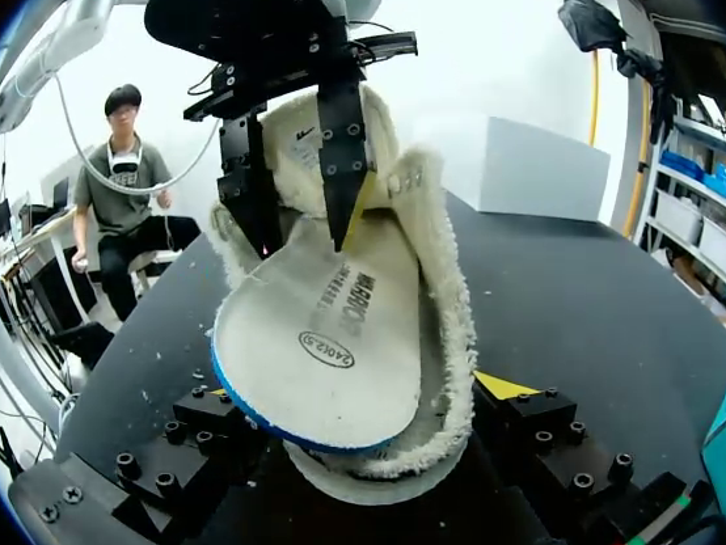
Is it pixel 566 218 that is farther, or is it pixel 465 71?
pixel 465 71

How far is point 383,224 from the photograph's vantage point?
15.6 cm

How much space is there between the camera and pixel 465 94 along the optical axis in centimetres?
128.8

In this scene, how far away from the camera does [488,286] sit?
20.3cm

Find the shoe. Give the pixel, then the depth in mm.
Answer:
(444, 271), 98 mm

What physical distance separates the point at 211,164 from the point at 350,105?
5.537 feet

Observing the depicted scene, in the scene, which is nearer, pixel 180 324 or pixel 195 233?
pixel 180 324

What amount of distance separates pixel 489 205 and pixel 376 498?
1.290 feet

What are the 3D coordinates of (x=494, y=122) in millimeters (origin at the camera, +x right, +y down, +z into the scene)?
(174, -206, 304)

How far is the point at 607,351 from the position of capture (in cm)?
12.9

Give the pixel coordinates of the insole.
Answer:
(312, 343)

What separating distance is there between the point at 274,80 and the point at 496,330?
0.19 meters

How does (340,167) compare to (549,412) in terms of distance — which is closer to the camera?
(549,412)

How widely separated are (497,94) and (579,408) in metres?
1.77

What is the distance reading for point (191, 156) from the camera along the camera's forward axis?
136.7 cm

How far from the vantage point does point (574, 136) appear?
132.6cm

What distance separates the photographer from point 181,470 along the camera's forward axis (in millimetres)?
42

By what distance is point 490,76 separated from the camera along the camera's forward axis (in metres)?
1.21

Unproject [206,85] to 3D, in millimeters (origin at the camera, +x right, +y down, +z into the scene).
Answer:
(-921, -1081, 1138)
